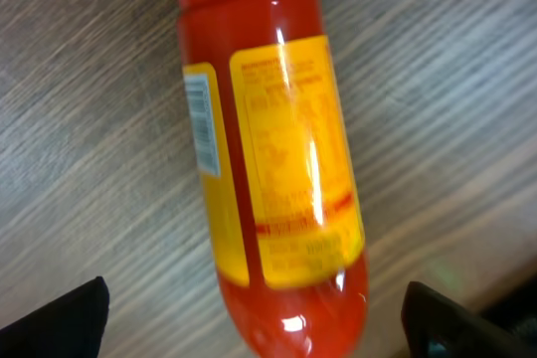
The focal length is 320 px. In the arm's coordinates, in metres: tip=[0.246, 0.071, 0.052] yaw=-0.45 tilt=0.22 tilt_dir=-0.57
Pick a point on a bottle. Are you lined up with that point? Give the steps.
Bottle: pixel (266, 113)
Spot straight below the gripper: (254, 295)
Gap right in the image ≈ 0.006 m
Gap up in the image ≈ 0.050 m
Image right, in the arm's axes = (cos(yaw), sin(yaw)) = (cos(-0.45), sin(-0.45)) = (0.900, -0.435)
Image up, in the arm's axes = (-sin(yaw), cos(yaw)) = (0.435, 0.900)
Move = gap right × image right + gap up × image up = 0.006 × (0.900, -0.435) + 0.050 × (0.435, 0.900) = (0.027, 0.042) m
New position = tip + move = (0.246, 0.071) + (0.027, 0.042) = (0.273, 0.113) m
Distance to move = √(0.027² + 0.042²) = 0.050 m
Lined up (within 0.02 m)? 0.050 ≥ 0.02, so no
